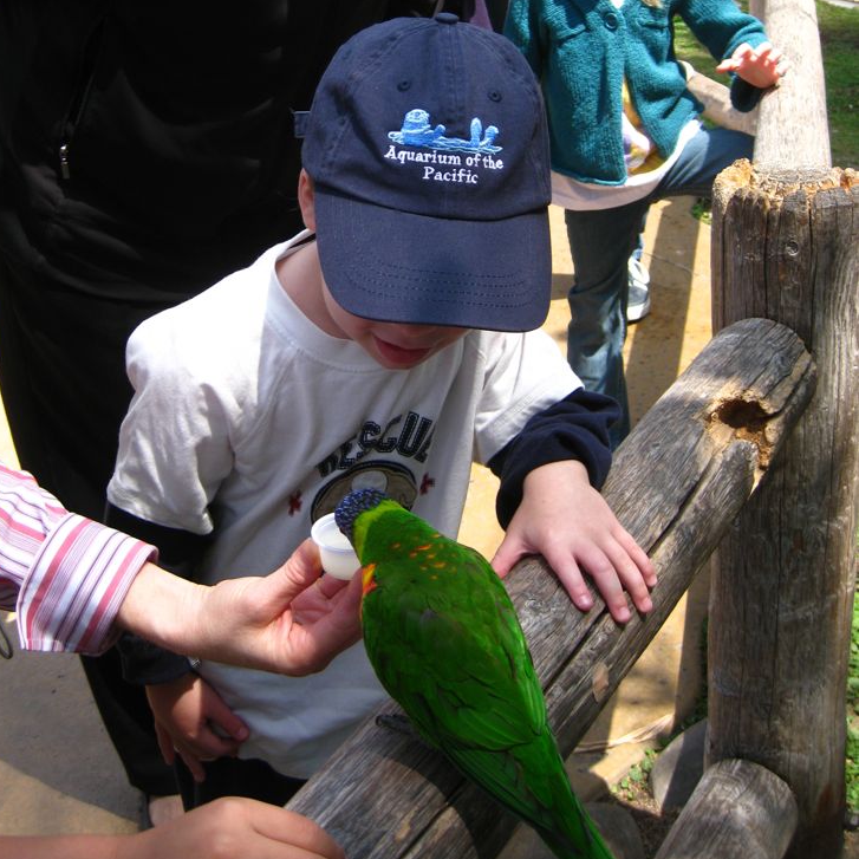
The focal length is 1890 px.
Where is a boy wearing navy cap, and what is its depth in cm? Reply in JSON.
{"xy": [370, 383], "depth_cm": 135.9}
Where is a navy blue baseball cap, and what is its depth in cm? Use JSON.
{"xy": [433, 176], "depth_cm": 128.6}
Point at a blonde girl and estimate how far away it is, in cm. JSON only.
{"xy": [624, 50], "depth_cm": 225.2}
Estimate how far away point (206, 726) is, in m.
1.397
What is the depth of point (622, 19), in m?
2.261
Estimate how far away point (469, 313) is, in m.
1.252
